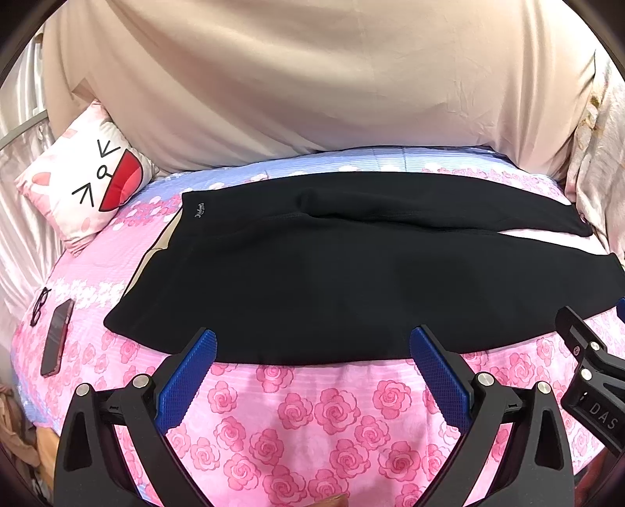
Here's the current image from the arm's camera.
- Relative to the black pants at [352, 281], how far back does the point at [191, 114] sit in inches?
- 7.6 inches
- How long would a straight line from the point at [432, 213] to the beige sheet at [313, 78] be in inches?
- 13.3 inches
- In this picture, how far from the camera is the point at [302, 319] in inches?
- 9.5 inches
- How distant is the black pants at [352, 281] from the point at [345, 335] in inches?
- 2.7 inches
- Which of the two, the point at [513, 174] or the point at [191, 70], is further from the camera?
- the point at [513, 174]
- Range to the beige sheet at [313, 78] in inches?
- 14.7 inches
- The point at [215, 84] — depth in inches?
- 15.5 inches
- Let me know the depth of the point at [432, 213]. (Unit: inches)
- 12.9 inches
